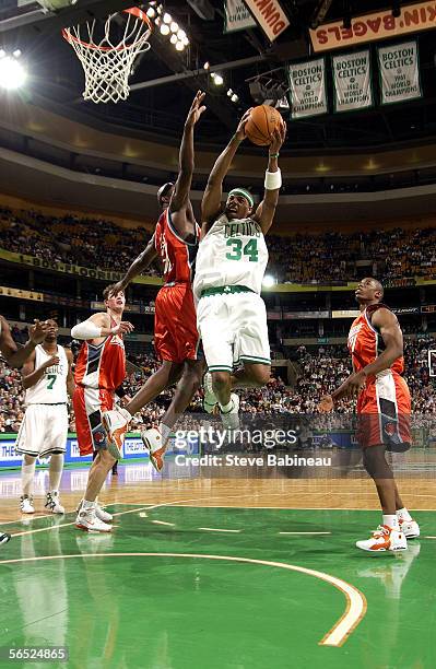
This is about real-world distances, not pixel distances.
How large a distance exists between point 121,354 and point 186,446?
12.7 metres

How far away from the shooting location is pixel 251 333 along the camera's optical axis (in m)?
4.98

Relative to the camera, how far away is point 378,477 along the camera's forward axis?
5.42 meters

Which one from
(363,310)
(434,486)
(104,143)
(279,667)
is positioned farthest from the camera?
(104,143)

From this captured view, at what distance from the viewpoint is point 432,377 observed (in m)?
29.1

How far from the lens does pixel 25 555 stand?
16.8 ft

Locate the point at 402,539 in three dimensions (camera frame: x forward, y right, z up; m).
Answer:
(5.33, 1.52, -1.68)

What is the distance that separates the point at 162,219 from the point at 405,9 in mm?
10231

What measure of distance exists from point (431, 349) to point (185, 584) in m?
30.1

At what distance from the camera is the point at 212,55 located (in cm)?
2278

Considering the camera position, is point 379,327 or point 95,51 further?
point 95,51

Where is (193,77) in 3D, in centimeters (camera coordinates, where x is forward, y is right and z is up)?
(2183, -81, 866)

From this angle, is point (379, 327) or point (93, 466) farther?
point (93, 466)

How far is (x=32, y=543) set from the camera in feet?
18.7

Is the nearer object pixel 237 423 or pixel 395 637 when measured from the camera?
pixel 395 637

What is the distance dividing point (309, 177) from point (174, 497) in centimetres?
2789

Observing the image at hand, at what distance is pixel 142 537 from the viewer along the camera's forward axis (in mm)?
6133

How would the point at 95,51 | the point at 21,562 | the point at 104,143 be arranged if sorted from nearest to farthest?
the point at 21,562 < the point at 95,51 < the point at 104,143

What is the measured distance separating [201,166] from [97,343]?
2830cm

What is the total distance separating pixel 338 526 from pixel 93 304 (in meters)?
26.8

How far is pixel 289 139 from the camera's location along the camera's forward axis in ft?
117

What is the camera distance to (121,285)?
20.9ft

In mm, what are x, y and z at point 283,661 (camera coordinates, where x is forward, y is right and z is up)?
(2629, 266, -1327)
